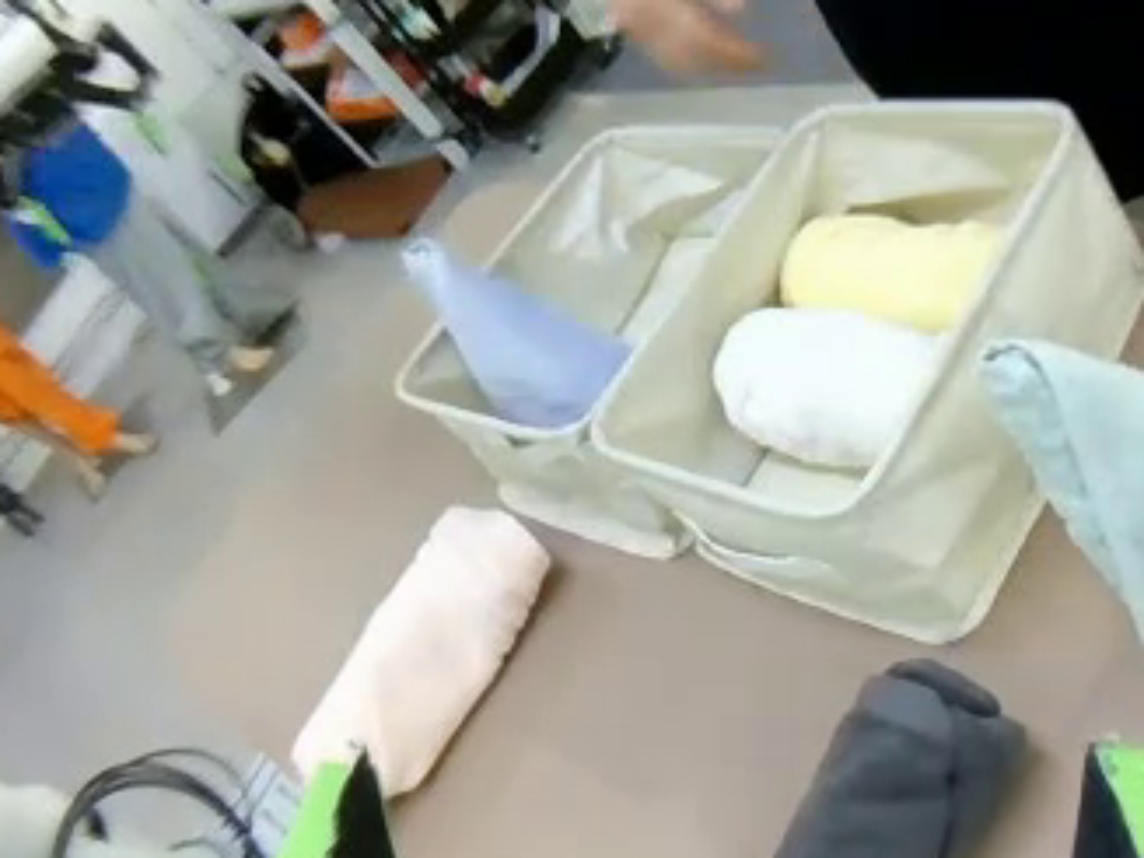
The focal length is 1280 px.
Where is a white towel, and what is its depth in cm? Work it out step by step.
Position in the image: (432, 649)
Edge pixels: (368, 621), (481, 690)
Size in pixels = sqrt((481 - 368)^2 + (690 - 621)^2) = 132 px
Physical size: about 9.1 cm
Depth = focal length * physical size / size in pixels = 1280 * 9.1 / 132 = 88.2 cm
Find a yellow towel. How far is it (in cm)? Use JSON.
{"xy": [872, 264], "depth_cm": 77.7}
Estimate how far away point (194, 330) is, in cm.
336.1
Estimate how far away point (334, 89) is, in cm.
356.8
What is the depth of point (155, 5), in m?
3.95
